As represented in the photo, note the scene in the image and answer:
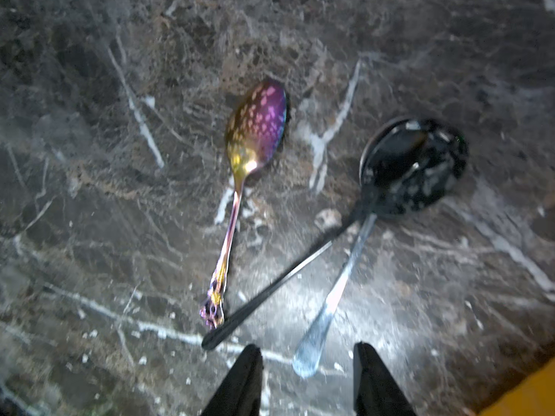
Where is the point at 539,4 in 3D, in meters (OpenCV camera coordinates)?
(0.119, -0.086, 0.101)

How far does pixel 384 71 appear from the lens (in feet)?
0.421

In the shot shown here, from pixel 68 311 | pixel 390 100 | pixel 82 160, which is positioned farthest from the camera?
pixel 68 311

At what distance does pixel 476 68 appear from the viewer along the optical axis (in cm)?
11.3

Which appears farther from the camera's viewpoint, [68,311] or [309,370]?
[68,311]

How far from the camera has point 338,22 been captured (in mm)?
133

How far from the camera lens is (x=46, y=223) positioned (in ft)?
0.794

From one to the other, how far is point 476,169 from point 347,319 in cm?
11.0

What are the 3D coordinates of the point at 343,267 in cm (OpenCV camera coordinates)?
(4.2, 3.4, 15.1)

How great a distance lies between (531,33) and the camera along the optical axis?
0.340 ft

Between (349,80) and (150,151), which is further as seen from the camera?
(150,151)

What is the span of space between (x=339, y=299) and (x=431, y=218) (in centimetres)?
7.2

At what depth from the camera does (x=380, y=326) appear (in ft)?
0.488

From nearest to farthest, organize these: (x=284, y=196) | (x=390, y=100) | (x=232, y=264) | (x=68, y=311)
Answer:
(x=390, y=100) → (x=284, y=196) → (x=232, y=264) → (x=68, y=311)

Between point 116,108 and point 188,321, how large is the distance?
15.6 centimetres

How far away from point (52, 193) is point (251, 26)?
0.211 m

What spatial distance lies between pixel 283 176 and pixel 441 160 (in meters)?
0.087

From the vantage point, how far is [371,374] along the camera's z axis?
0.233ft

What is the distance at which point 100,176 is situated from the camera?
211mm

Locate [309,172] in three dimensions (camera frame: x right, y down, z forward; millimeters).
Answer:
(21, -20, 151)

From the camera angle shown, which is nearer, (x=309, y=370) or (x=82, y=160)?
(x=309, y=370)

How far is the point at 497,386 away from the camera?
0.129 meters

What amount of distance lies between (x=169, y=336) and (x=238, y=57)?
20.0 centimetres
